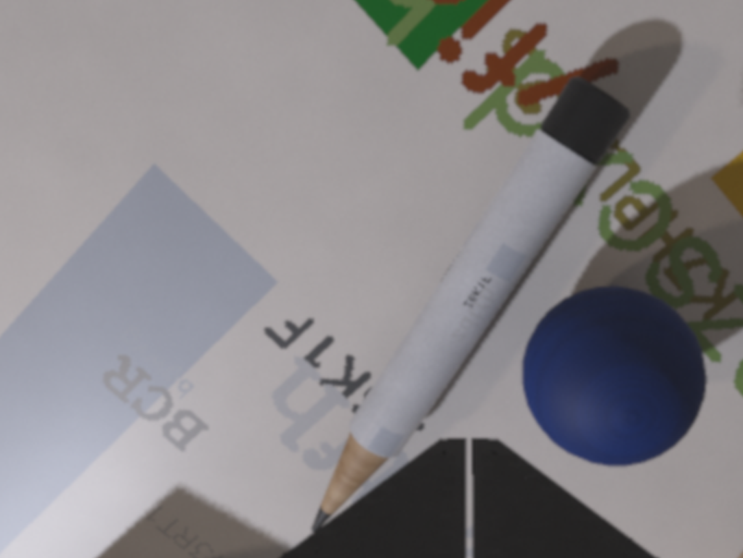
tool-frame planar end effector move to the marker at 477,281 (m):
0.002 right; 0.015 up
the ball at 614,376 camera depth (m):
0.137
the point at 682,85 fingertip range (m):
0.103
